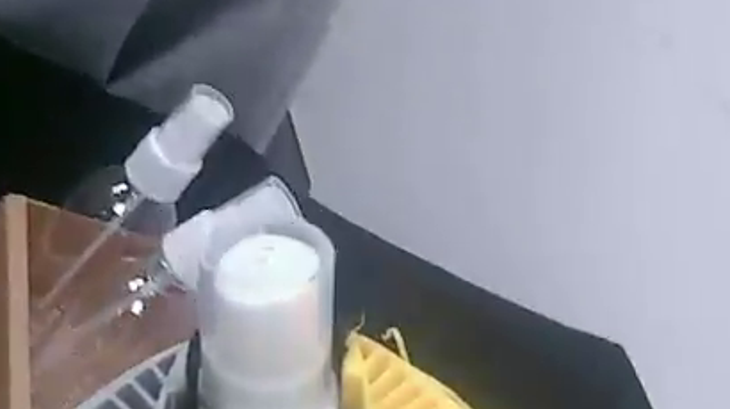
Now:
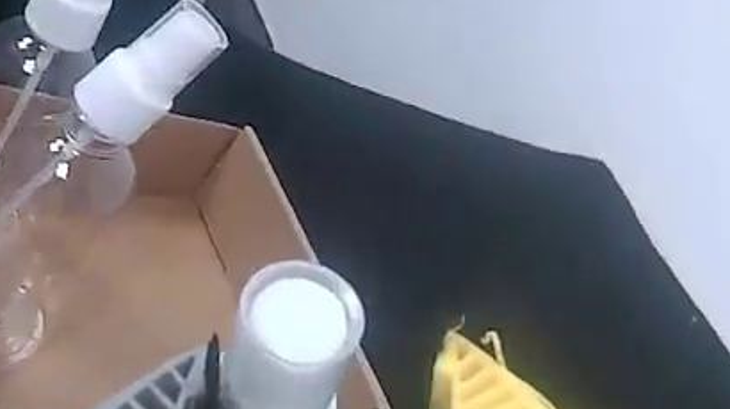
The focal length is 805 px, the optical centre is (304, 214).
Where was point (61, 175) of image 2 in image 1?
[135, 311]
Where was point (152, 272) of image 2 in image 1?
hidden
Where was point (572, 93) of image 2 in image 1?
[597, 274]
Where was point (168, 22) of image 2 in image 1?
[255, 194]
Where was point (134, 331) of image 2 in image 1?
out of view
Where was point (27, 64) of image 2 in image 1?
[117, 207]
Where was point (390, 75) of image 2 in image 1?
[422, 230]
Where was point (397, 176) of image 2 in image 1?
[423, 336]
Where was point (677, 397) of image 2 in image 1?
out of view
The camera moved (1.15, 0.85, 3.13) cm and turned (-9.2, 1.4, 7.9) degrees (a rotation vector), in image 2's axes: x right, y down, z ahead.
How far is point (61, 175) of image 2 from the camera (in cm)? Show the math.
Same point in image 1: (135, 311)
Lens distortion: small
Without the rotation = (135, 311) rotated by (9.2, -1.4, -7.9) degrees = (122, 205)
Disparity in x = 122 - 61 = 61 px
Pixels from centre = 122 - 304 = -182 px
Depth = (focal length · move right - pixels from centre · move ahead) / disparity = (805 · 1.15 - (-182) · 3.13) / 61 = (925.75 - (-569.66)) / 61 = 1495.41 / 61 = 24.5 cm
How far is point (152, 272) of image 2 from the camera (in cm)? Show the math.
Same point in image 1: hidden, so can't triangulate
Depth ≈ 35.9 cm
